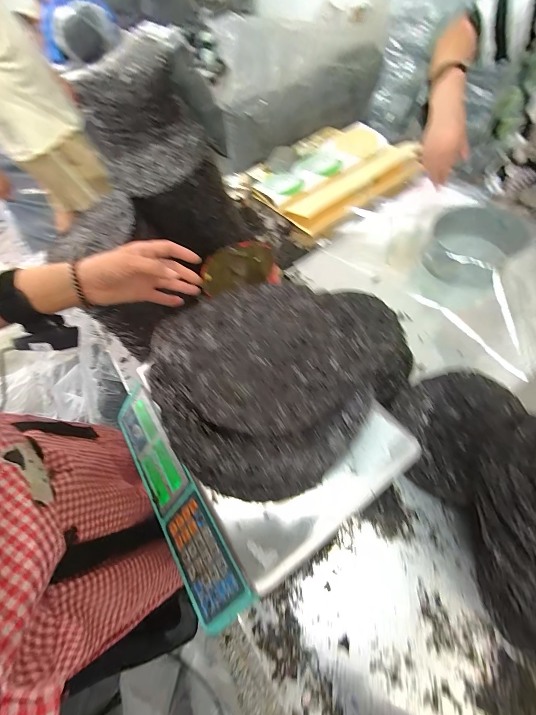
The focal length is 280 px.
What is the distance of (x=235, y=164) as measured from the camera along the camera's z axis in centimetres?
120.7

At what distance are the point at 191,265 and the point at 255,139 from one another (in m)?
0.96

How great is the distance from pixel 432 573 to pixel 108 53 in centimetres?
243.5

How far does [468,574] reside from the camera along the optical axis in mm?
417

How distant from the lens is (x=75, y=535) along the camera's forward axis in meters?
0.35

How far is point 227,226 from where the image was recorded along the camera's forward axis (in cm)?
62.9

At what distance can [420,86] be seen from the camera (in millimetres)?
1656

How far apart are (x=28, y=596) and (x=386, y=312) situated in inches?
23.79

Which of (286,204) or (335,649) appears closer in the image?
(335,649)

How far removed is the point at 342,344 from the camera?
0.28 meters

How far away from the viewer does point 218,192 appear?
563mm

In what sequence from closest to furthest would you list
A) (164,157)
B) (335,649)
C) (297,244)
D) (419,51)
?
(335,649)
(164,157)
(297,244)
(419,51)

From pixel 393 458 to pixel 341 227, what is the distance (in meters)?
0.75

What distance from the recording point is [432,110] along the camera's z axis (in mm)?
679

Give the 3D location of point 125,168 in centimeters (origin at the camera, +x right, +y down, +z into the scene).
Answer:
(-28.2, -37.3, 55.2)

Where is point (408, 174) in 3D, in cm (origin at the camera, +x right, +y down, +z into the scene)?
(46.6, -60.9, 93.1)

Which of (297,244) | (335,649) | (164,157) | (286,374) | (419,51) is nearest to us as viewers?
(286,374)

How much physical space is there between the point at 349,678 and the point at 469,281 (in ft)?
2.49

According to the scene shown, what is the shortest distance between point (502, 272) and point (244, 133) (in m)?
1.00

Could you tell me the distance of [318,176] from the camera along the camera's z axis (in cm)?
94.0

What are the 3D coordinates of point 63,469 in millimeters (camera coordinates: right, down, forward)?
(-275, 150, 377)

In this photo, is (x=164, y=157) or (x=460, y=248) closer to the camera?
(x=164, y=157)

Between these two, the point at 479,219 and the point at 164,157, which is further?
the point at 479,219
